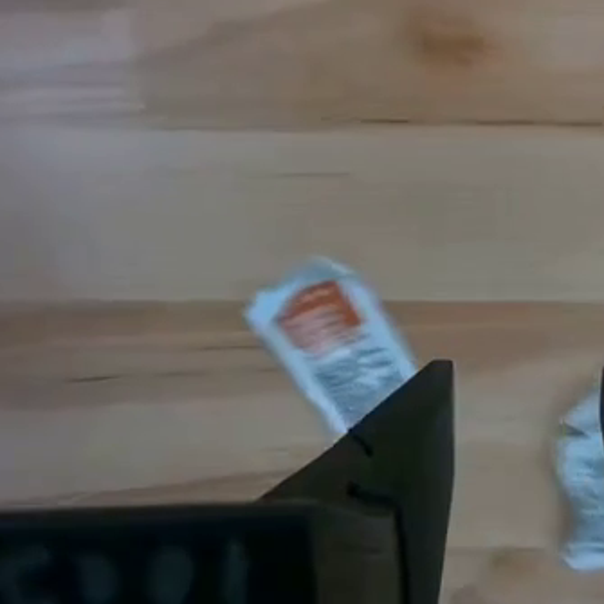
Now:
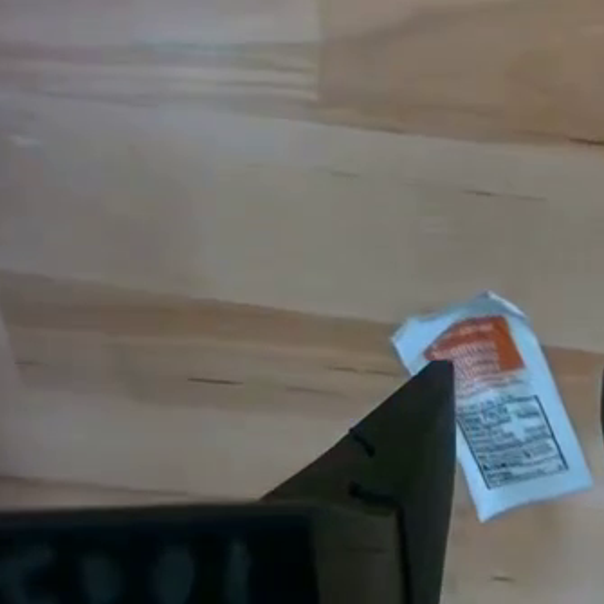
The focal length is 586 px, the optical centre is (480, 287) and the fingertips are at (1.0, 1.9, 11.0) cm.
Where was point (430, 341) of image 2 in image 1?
[276, 311]
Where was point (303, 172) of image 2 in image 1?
[138, 174]
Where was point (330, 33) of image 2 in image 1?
[144, 51]
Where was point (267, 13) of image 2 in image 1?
[83, 38]
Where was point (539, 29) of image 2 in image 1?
[318, 32]
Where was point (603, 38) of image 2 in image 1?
[369, 35]
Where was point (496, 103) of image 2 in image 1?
[296, 97]
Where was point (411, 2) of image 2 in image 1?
[210, 18]
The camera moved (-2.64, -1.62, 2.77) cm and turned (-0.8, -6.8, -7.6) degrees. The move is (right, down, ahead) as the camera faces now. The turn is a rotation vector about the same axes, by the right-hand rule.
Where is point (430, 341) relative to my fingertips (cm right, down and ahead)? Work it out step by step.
In image 1: (276, 311)
Lens distortion: small
Corrected for the turn = (276, 311) rotated by (0.8, 6.8, 7.6) degrees = (350, 280)
Parallax in x = 350 − 430 = -80 px
Pixels from centre = 350 − 480 = -130 px
Depth = (focal length × move right − pixels from centre × move ahead) / parallax = (586 × (-2.64) − (-130) × 2.77) / (-80) = (-1547.04 − (-360.1)) / (-80) = -1186.94 / (-80) = 14.8 cm
Right of the camera = (x − centre x) × depth / focal length = (430 − 480) × 14.8 / 586 = -1.3 cm
Down from the camera = (y − centre y) × depth / focal length = (341 − 287) × 14.8 / 586 = 1.4 cm
Offset = (right, down, depth) − fingertips = (-1.3, 1.4, 14.8) − (1.0, 1.9, 11.0) = (-2.3, -0.5, 3.8) cm
Is that point where the fingertips would close? no
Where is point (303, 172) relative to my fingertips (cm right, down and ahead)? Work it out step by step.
In image 1: (138, 174)
Lens distortion: small
Corrected for the turn = (138, 174) rotated by (0.8, 6.8, 7.6) degrees = (242, 135)
Parallax in x = 242 − 303 = -61 px
Pixels from centre = 242 − 480 = -238 px
Depth = (focal length × move right − pixels from centre × move ahead) / parallax = (586 × (-2.64) − (-238) × 2.77) / (-61) = (-1547.04 − (-659.26)) / (-61) = -887.78 / (-61) = 14.6 cm
Right of the camera = (x − centre x) × depth / focal length = (303 − 480) × 14.6 / 586 = -4.4 cm
Down from the camera = (y − centre y) × depth / focal length = (172 − 287) × 14.6 / 586 = -2.9 cm
Offset = (right, down, depth) − fingertips = (-4.4, -2.9, 14.6) − (1.0, 1.9, 11.0) = (-5.4, -4.8, 3.6) cm
Is that point where the fingertips would close? no
